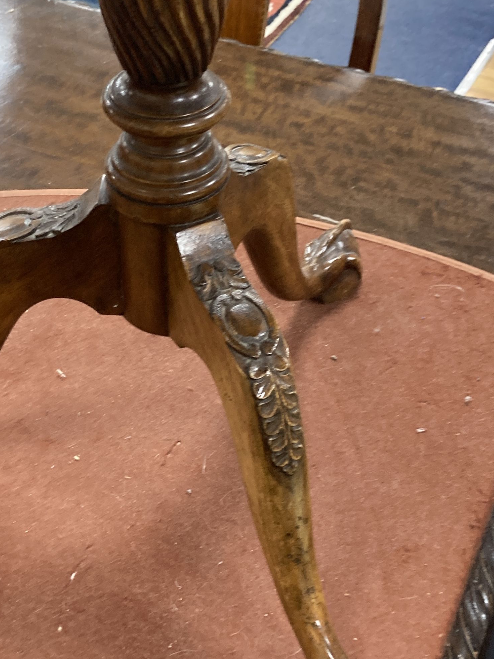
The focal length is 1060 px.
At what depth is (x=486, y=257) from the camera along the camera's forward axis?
2.85 ft

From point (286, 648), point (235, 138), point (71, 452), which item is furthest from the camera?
point (235, 138)

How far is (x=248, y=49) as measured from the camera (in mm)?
1116

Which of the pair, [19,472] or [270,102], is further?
[270,102]

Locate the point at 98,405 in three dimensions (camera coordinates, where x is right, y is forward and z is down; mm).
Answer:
(-103, 736, 52)

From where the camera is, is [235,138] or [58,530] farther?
[235,138]

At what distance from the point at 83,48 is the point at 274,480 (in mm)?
686

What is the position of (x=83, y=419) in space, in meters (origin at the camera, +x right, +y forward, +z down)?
(-0.11, 0.72, 0.06)

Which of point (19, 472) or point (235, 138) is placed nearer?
point (19, 472)

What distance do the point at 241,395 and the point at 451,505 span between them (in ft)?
0.61

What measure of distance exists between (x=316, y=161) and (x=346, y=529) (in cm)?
41

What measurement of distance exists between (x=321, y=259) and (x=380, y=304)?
6 cm

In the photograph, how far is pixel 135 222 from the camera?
595 mm

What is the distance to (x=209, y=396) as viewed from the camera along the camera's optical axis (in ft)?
2.47

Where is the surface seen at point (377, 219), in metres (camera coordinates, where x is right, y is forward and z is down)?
(0.11, 0.91, -0.09)

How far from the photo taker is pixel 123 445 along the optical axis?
705 mm

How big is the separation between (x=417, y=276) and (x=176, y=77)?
352mm

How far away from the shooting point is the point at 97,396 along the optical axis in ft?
2.44

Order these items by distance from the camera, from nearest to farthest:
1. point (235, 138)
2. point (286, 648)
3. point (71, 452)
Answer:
point (286, 648) < point (71, 452) < point (235, 138)

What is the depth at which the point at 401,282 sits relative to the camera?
33.2 inches

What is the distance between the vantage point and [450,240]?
2.91ft

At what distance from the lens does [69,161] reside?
3.09 feet

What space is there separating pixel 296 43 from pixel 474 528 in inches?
81.4
